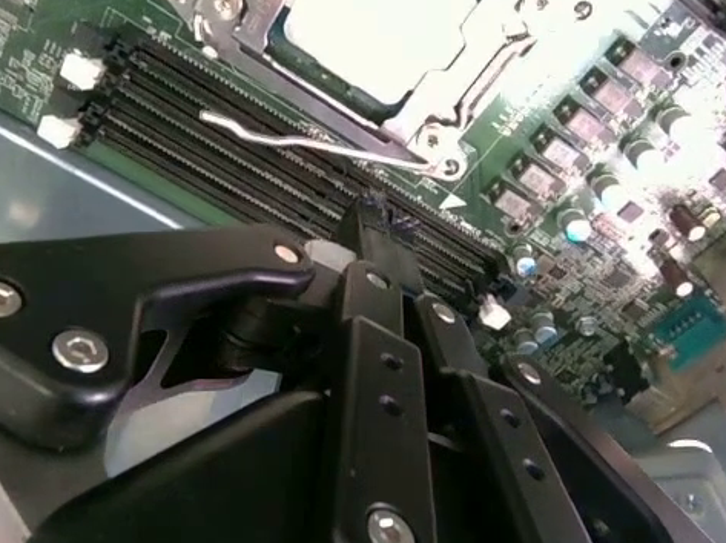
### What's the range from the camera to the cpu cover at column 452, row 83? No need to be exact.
0.17 metres

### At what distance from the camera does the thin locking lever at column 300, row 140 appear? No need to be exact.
0.19 metres

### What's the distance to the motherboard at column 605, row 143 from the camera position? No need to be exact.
0.19 metres

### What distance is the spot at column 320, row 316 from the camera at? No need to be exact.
0.11 metres

